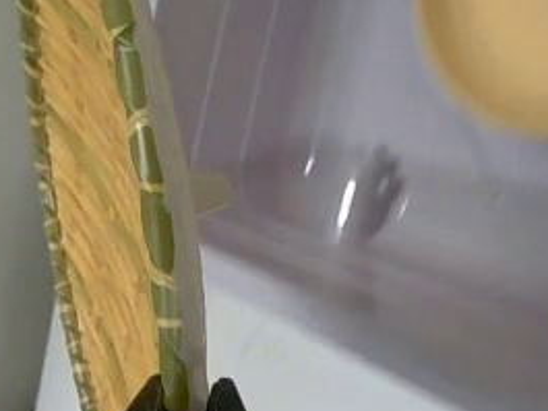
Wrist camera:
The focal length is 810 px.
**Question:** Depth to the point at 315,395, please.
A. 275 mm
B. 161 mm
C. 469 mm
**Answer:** C

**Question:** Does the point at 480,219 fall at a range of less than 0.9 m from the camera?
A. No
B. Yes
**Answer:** B

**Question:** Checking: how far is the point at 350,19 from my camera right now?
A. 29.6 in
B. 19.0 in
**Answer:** B

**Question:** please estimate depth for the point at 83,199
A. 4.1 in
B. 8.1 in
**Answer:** B

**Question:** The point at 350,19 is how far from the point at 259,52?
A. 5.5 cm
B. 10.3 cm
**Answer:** A

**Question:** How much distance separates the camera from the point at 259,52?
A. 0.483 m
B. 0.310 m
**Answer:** A

